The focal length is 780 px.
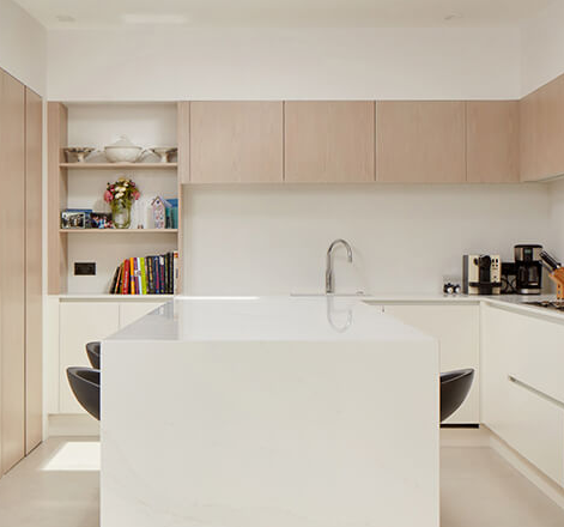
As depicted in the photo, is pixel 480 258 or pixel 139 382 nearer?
pixel 139 382

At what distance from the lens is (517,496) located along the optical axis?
12.7ft

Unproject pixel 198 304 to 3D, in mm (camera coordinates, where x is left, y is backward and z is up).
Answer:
(328, -3022, -161)

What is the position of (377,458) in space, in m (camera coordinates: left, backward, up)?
(-0.24, -1.95, -0.48)

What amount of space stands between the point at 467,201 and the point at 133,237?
89.1 inches

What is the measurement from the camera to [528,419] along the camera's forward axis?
4.07m

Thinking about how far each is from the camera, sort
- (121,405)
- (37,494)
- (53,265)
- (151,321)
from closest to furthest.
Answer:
(121,405) < (151,321) < (37,494) < (53,265)

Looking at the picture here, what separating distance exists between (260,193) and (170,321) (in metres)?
3.00

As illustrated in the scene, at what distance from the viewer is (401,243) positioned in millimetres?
5357

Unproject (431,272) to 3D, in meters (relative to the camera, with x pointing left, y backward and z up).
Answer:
(-1.00, -5.37, -0.06)

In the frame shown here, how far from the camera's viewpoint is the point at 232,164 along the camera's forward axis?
16.4 ft

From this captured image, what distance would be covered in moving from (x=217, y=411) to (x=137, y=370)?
0.22 metres

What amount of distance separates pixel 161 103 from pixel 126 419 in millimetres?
3584

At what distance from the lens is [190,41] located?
16.3ft

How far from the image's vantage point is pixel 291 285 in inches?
209

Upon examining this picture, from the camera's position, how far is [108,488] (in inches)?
75.9

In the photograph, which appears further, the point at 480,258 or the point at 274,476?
the point at 480,258

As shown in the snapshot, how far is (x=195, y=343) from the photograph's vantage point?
1926 mm

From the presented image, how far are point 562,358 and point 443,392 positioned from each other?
4.80 ft

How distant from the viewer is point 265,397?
194 centimetres

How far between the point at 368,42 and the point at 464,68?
636 millimetres

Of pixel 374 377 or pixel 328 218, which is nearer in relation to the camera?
pixel 374 377

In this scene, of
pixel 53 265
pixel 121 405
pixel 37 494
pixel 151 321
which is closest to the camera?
pixel 121 405
